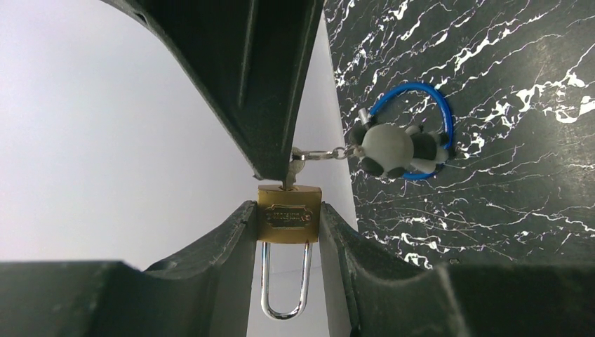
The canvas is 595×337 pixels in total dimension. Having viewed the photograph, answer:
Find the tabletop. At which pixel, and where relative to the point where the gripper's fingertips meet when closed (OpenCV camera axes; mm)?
(505,84), offset (284, -132, 247)

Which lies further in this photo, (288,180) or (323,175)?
(323,175)

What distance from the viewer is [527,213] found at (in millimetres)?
378

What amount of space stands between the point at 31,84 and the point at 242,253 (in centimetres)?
77.7

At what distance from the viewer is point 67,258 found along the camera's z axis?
23.41 inches

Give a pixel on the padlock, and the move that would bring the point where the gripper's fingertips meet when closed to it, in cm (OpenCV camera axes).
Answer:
(289, 215), offset (0.1, 0.2, -1.1)

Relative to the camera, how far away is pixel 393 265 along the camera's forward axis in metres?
0.074

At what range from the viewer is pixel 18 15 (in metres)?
0.645

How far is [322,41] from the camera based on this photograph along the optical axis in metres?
0.881

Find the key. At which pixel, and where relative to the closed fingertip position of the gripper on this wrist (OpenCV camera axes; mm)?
(292, 173), offset (2, -17, -9)

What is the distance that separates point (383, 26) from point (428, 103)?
0.216 meters

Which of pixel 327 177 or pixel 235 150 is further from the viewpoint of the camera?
pixel 327 177

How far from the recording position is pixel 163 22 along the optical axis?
0.333 ft

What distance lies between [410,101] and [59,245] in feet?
2.422

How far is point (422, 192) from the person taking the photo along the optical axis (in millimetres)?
552

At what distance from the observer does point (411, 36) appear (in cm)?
55.5

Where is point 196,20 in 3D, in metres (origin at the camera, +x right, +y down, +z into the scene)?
(-0.034, -0.054, 0.107)

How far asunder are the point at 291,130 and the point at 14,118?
0.747 m

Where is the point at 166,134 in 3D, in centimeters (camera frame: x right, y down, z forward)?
(-28.9, -8.5, 69.6)

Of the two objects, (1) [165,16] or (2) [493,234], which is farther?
(2) [493,234]
